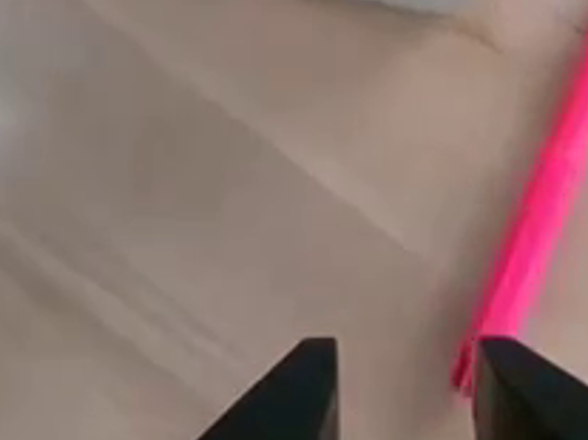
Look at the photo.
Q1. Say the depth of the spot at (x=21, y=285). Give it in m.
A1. around 0.247 meters

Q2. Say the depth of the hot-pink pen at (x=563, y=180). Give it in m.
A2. around 0.229 meters

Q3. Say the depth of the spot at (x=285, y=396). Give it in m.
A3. around 0.086 meters

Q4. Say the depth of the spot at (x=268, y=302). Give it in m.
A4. around 0.239 meters

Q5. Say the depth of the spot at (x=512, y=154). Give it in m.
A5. around 0.236 meters

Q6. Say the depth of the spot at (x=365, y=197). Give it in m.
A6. around 0.239 meters

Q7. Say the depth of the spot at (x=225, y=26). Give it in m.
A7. around 0.248 meters

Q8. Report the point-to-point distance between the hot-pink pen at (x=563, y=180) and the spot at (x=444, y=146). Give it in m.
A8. around 0.031 meters

